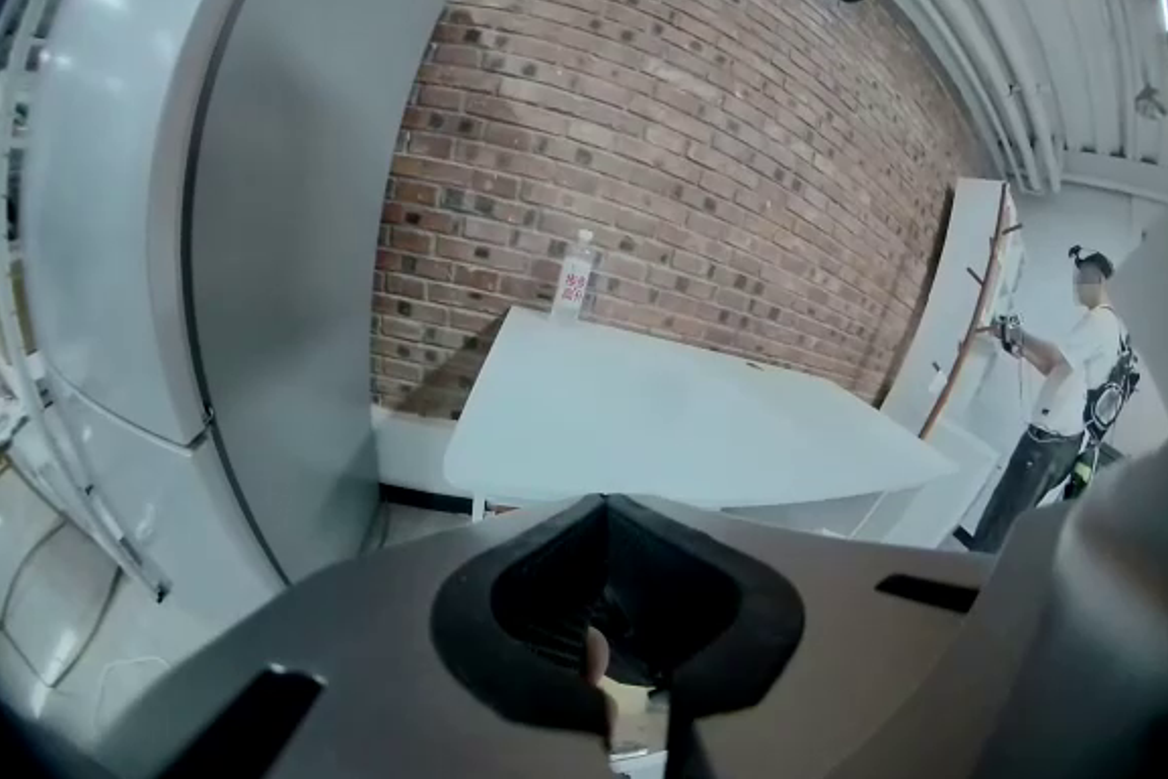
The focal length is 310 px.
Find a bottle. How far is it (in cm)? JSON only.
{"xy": [566, 303], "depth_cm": 67.4}
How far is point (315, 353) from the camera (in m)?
0.416
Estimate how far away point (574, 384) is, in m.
0.451
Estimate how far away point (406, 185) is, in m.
0.598
